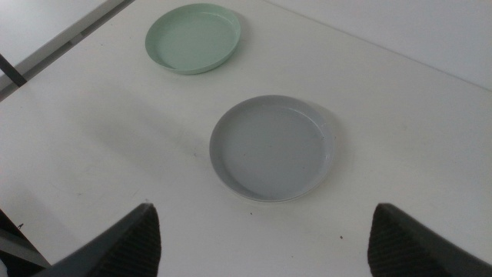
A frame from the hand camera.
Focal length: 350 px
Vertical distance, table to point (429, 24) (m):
0.084
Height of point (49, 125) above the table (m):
0.000
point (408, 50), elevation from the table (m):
0.022
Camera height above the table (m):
0.452
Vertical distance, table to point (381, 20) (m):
0.062
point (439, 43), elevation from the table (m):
0.056
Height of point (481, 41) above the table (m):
0.084
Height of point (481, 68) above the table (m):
0.039
